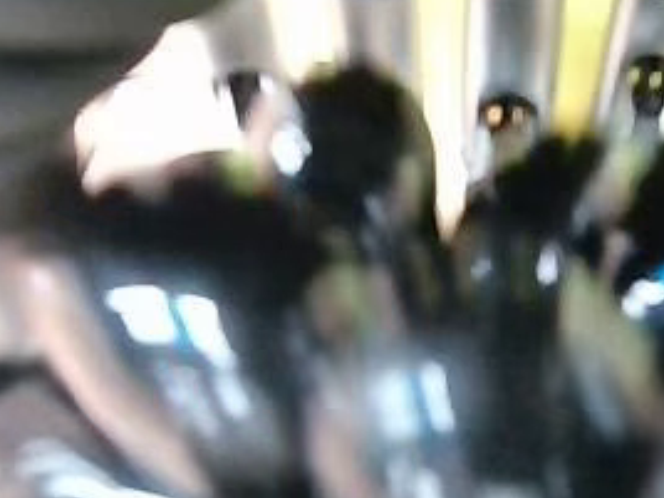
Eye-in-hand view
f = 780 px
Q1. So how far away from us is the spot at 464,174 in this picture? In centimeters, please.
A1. 12.5 cm

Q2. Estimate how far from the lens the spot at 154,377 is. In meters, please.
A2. 0.070 m

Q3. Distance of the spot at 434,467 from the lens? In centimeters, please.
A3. 6.2 cm

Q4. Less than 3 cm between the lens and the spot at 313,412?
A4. No

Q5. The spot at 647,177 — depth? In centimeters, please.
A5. 7.5 cm

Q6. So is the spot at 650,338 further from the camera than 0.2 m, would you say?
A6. No

